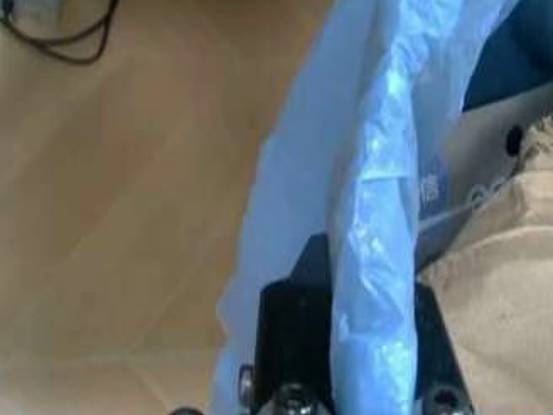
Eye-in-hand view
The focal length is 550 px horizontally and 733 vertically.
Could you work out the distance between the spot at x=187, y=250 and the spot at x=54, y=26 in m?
0.370
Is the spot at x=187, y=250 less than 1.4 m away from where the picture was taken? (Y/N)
Y
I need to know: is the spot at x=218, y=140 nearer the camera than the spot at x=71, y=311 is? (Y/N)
N
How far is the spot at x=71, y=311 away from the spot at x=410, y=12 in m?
0.787
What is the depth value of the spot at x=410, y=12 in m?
0.103
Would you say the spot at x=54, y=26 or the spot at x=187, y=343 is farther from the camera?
spot at x=54, y=26
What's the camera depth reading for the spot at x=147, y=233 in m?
0.863
